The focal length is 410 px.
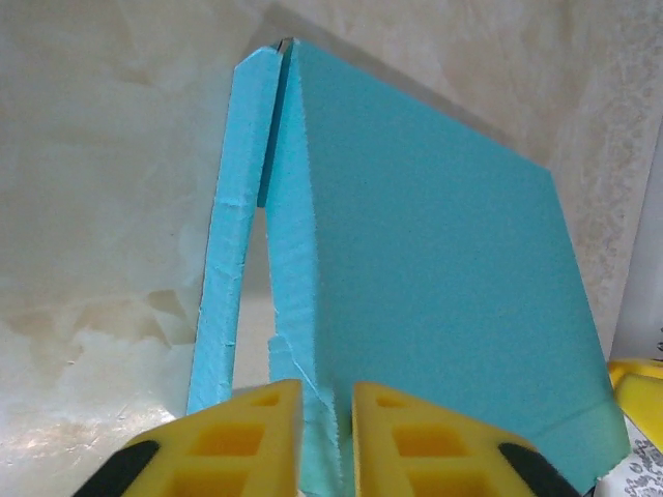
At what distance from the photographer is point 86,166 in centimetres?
11.4

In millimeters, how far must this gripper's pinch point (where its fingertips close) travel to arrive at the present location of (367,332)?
23

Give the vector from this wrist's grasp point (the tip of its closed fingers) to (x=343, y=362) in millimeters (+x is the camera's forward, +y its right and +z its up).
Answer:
(7, 4, 7)

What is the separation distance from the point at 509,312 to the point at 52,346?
161 mm

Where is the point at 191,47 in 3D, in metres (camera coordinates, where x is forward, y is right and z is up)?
(0.127, -0.042, 0.064)

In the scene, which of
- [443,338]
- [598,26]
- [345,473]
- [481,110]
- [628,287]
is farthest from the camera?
[628,287]

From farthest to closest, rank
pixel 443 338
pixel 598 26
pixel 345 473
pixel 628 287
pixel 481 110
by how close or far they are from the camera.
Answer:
1. pixel 628 287
2. pixel 598 26
3. pixel 481 110
4. pixel 443 338
5. pixel 345 473

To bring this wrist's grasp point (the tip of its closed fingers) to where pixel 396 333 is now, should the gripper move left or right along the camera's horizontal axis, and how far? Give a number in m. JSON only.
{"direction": "right", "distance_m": 0.020}

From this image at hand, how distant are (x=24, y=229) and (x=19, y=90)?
0.035 metres

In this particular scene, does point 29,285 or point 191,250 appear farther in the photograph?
point 191,250

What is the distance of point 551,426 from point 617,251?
41.5cm

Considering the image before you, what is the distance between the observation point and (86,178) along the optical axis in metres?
0.115

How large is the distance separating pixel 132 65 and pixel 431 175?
10.4 cm

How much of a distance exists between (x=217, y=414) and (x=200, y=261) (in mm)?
76

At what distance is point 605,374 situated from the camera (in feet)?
0.697

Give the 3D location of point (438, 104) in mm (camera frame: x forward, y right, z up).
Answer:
(212, 60, 77)

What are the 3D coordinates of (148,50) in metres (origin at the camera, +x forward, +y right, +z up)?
(0.119, -0.052, 0.060)

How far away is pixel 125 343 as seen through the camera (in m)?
0.129

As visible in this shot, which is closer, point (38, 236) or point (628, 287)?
point (38, 236)

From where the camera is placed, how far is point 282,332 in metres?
0.107

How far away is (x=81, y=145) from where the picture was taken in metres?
0.112

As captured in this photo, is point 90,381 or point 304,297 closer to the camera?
point 304,297

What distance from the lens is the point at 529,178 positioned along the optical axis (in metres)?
0.216

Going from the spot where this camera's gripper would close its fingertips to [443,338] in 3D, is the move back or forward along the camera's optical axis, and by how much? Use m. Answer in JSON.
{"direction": "forward", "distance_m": 0.039}

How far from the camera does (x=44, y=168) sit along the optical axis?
108 mm

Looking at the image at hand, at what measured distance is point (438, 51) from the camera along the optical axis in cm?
20.5

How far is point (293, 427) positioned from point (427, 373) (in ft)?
0.204
